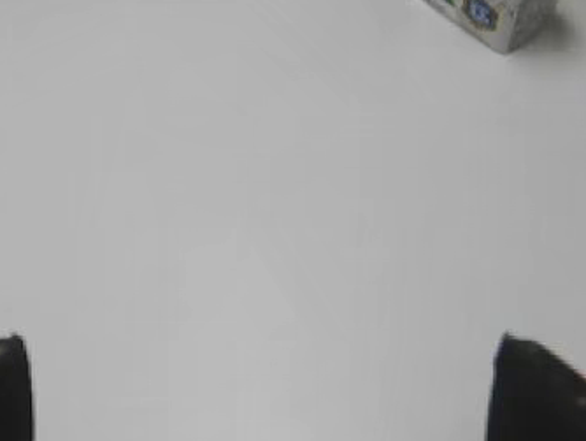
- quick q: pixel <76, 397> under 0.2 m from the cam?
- Nope.
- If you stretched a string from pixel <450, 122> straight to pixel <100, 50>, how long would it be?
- 0.188 m.
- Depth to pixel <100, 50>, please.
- 0.455 m.
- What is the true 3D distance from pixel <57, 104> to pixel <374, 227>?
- 0.174 m.
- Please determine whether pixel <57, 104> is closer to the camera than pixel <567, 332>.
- Nope.
